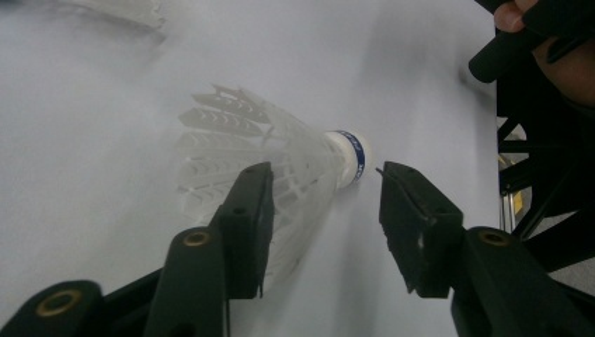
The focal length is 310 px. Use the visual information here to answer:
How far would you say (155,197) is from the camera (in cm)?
11.6

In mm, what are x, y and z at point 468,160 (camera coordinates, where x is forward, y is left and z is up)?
(196, -110, 5)

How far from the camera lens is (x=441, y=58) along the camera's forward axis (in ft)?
0.79

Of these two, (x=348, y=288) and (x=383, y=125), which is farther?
(x=383, y=125)

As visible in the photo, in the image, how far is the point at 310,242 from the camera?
13.0cm

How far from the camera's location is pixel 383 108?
0.618ft

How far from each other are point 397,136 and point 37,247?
6.75 inches

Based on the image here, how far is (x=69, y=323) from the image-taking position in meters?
0.05

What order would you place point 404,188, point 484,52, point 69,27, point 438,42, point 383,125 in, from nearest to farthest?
point 404,188 → point 69,27 → point 383,125 → point 484,52 → point 438,42

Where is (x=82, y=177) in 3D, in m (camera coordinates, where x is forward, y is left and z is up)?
(0.109, 0.078, -0.003)

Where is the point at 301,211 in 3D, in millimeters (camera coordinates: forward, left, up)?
(120, -1, -17)

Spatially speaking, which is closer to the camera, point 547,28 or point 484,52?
point 547,28

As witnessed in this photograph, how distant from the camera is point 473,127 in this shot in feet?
0.71

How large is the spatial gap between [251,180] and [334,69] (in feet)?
0.41

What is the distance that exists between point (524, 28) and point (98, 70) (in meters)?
0.24

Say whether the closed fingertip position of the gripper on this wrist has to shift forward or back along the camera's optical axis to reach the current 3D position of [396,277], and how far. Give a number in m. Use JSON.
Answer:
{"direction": "forward", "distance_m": 0.025}

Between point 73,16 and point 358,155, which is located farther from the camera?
point 73,16

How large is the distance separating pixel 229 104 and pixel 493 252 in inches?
4.30

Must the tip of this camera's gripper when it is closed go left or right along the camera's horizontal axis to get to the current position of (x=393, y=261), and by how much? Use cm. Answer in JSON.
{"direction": "right", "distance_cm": 3.5}

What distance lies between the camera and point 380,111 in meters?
0.19

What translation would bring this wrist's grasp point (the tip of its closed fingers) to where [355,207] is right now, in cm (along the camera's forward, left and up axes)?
(3.4, -1.8, -1.1)

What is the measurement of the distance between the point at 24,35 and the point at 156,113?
6.0 centimetres

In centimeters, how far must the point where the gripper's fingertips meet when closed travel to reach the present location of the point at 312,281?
4.0

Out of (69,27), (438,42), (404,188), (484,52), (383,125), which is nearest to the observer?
(404,188)

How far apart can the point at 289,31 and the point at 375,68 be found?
0.06 m

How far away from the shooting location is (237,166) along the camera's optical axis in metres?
0.12

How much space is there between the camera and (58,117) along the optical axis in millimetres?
115
